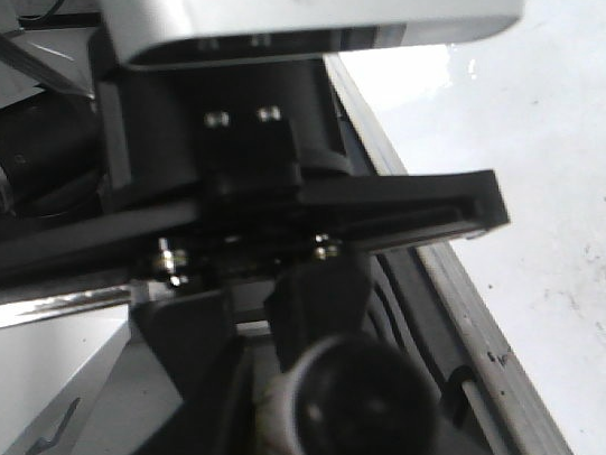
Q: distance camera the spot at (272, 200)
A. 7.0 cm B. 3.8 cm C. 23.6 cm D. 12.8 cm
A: D
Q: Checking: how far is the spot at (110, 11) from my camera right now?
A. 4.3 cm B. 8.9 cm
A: B
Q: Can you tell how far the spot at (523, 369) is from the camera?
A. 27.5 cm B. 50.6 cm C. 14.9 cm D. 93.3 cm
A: A
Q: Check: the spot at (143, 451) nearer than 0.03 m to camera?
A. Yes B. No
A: B
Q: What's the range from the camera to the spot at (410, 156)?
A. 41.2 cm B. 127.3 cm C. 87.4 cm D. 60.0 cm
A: A
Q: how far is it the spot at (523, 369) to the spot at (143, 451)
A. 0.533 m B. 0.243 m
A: B
